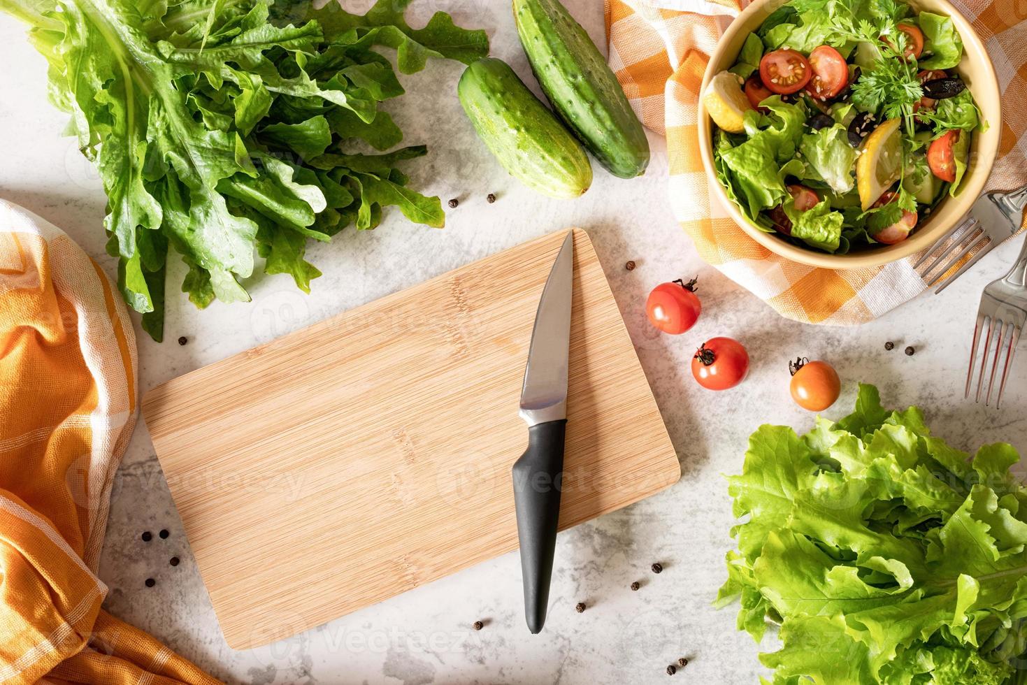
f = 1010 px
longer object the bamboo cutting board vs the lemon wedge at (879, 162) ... bamboo cutting board
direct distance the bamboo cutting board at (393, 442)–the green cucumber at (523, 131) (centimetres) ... 17.4
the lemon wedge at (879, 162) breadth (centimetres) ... 2.0
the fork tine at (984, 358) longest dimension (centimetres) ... 4.3
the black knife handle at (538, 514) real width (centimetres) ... 2.1
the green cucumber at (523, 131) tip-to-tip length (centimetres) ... 8.5
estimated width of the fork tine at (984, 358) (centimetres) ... 0.3
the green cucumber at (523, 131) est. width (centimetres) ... 3.6
